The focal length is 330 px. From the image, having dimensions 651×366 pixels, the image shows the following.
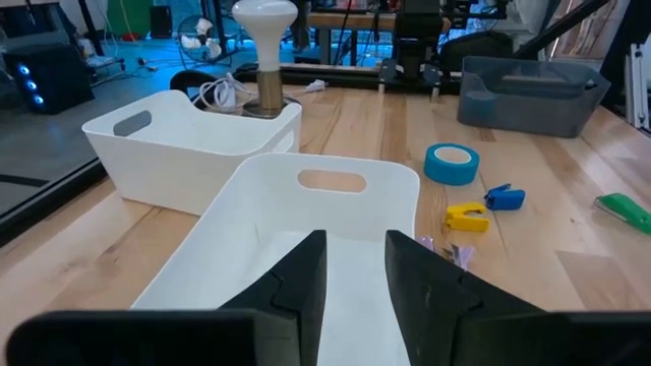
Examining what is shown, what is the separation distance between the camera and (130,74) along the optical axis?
3676mm

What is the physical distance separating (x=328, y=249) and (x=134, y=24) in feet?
16.483

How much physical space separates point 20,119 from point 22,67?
16.44 inches

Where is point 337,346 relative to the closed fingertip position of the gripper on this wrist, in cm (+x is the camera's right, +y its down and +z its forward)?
(-0.4, 8.6, 10.5)

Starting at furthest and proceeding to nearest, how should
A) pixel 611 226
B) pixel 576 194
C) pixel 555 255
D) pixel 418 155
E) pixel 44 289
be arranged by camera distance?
1. pixel 418 155
2. pixel 576 194
3. pixel 611 226
4. pixel 555 255
5. pixel 44 289

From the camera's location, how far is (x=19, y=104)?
9.635 feet

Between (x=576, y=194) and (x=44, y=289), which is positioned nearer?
(x=44, y=289)

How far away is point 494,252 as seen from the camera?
0.291 meters

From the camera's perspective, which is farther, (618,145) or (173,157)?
(618,145)

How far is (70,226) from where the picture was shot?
317mm

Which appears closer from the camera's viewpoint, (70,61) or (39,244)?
(39,244)

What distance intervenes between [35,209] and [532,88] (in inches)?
25.26

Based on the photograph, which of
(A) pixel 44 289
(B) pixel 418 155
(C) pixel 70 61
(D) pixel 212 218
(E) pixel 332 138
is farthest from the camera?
(C) pixel 70 61

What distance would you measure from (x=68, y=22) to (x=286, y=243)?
4179 mm

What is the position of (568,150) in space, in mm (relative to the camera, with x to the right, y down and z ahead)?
(340, -50, 461)

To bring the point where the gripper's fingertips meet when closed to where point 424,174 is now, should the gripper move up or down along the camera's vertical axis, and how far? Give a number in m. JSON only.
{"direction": "up", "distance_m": 0.034}

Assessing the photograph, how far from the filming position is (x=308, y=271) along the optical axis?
0.074 meters

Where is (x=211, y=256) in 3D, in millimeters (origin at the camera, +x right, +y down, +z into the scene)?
(-75, 45, 213)

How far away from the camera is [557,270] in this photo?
0.272m

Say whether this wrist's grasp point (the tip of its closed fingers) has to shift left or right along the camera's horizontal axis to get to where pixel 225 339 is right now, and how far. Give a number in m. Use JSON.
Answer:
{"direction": "left", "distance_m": 0.021}

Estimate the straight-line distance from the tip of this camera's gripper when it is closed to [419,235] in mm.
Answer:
216

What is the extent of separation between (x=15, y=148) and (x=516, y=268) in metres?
3.071

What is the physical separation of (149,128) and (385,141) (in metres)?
0.311

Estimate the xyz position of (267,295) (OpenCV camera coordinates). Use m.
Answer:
(-0.012, 0.021, 0.063)

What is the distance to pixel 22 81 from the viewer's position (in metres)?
2.683

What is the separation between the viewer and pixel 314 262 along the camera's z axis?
0.260 ft

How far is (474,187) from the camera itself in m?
0.381
